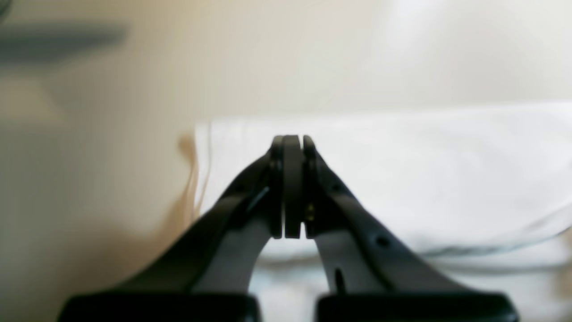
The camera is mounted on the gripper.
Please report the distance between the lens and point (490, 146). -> 23.5 cm
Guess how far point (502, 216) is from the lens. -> 20.8 cm
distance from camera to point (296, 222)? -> 9.9 cm
